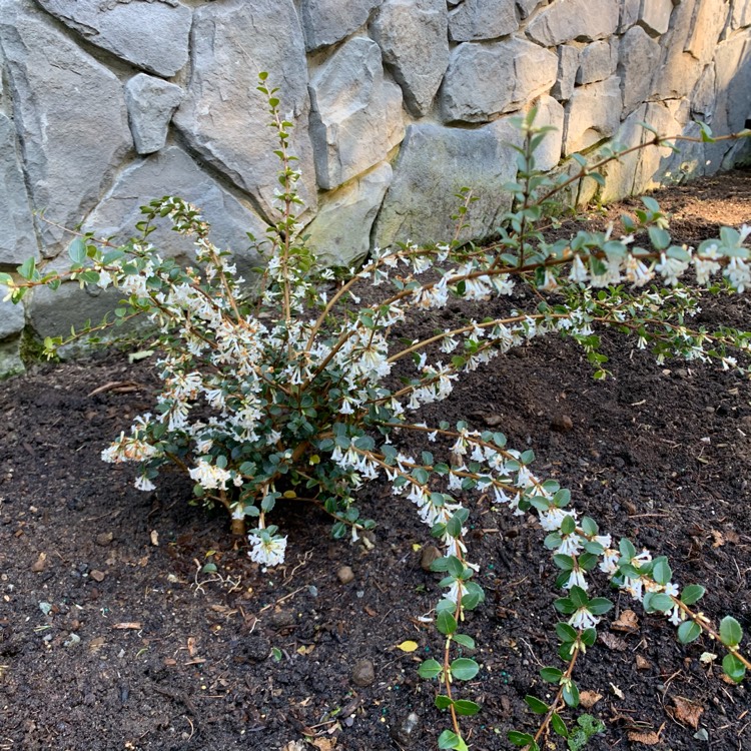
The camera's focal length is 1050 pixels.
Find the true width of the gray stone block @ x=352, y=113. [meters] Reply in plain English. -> Around 0.18 m across.
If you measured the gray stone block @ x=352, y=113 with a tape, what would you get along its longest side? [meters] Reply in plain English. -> Around 0.30 m long.
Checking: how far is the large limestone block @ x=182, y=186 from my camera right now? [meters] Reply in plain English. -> About 2.04 m from the camera.
